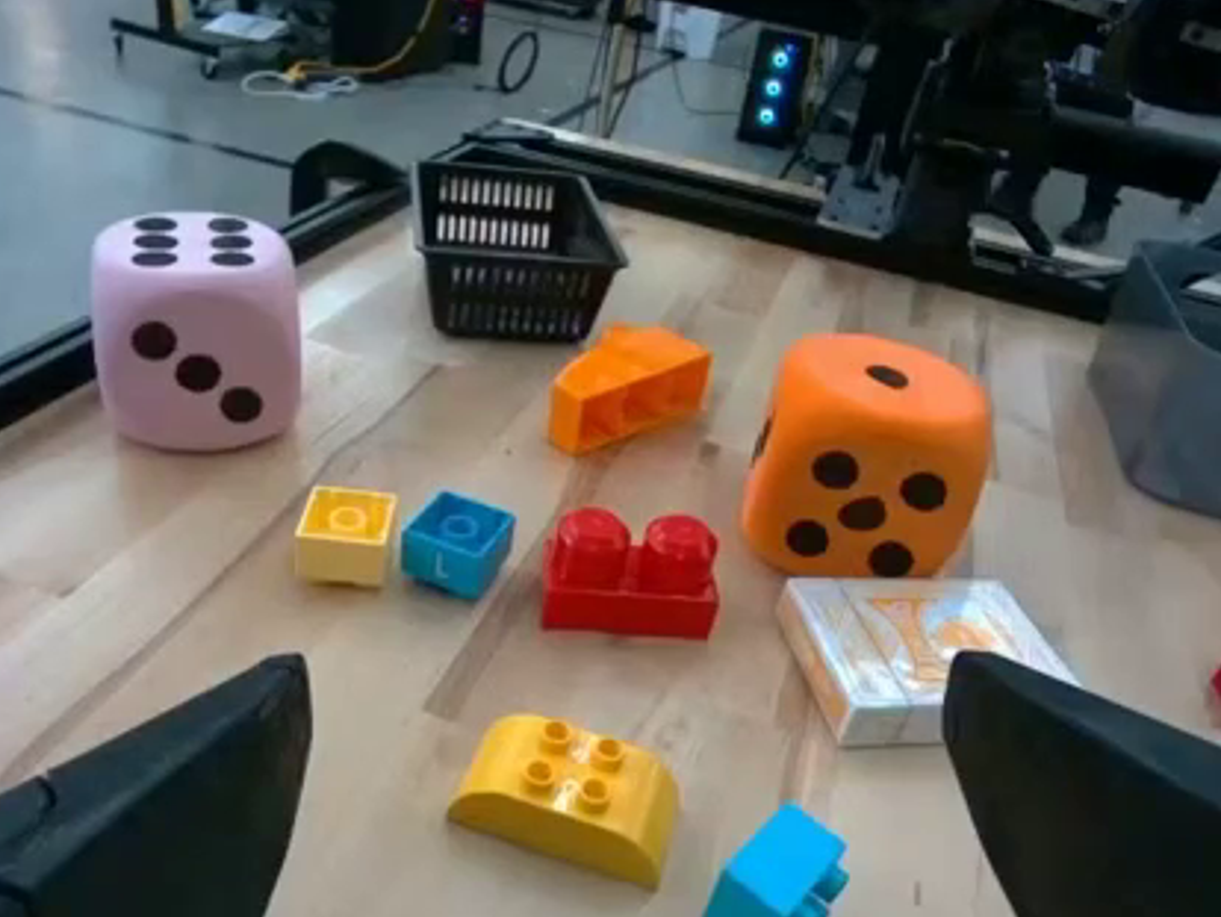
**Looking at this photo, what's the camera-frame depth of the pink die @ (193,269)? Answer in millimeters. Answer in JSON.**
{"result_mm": 371}

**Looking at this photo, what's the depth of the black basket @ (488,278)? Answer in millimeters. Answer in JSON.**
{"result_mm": 504}

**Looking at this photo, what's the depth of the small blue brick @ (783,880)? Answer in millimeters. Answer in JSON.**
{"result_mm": 239}

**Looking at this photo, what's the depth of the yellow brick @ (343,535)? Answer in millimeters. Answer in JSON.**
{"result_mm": 344}

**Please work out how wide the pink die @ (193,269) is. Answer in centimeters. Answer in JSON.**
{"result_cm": 7.7}

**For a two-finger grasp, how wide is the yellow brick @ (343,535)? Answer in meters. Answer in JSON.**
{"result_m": 0.033}

